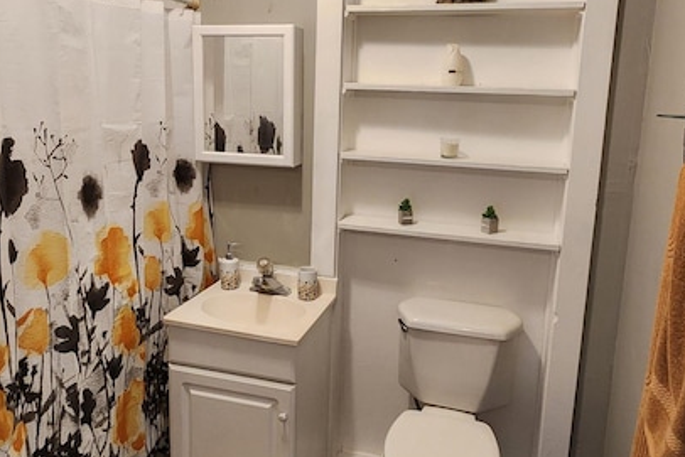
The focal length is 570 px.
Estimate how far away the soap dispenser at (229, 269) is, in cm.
218.2
